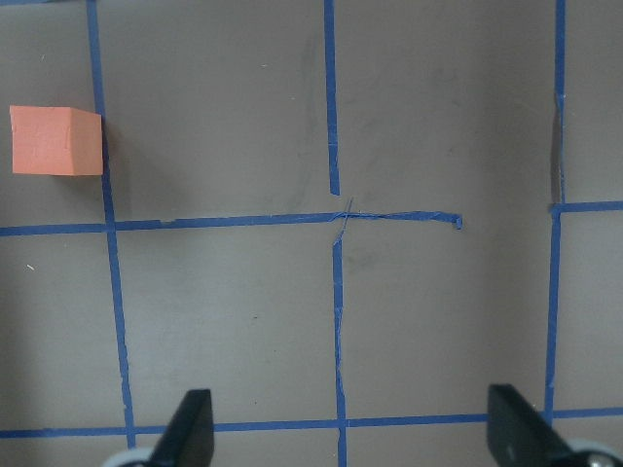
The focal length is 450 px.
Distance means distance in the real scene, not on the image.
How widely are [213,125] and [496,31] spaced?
30.2 centimetres

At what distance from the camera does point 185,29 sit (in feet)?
1.494

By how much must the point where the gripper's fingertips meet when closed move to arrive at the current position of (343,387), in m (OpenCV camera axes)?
(0.022, 0.114, 0.347)

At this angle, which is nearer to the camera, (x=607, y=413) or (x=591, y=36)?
(x=591, y=36)

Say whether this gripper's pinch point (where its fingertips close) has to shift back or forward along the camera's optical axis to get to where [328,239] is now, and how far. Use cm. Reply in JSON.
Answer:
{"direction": "forward", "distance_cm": 32.4}

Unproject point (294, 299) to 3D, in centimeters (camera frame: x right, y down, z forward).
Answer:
(-2.0, 7.0, 49.4)

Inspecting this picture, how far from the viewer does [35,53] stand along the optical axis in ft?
1.508

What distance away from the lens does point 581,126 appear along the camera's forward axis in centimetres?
46.6

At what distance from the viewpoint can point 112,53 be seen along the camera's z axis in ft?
1.507

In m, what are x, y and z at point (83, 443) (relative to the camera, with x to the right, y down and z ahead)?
(-0.264, 0.240, 0.518)

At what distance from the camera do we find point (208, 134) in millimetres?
470

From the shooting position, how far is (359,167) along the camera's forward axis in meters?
0.474

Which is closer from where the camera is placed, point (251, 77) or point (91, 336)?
point (251, 77)

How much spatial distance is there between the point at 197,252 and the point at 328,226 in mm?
144

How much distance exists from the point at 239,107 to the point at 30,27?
0.743ft

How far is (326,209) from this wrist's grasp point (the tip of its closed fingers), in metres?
0.330

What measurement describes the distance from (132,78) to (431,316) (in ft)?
1.323

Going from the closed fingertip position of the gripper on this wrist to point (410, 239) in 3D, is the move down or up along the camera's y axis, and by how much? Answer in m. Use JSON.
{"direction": "up", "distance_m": 0.053}

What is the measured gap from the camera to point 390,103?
0.464 meters

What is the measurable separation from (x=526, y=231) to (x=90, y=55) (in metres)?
0.489

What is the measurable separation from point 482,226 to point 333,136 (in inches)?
7.27

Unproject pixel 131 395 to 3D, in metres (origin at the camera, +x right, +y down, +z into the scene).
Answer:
(-0.204, 0.181, 0.510)

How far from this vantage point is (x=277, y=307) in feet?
1.624

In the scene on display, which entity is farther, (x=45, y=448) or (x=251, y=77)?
(x=45, y=448)

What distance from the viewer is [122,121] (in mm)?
469
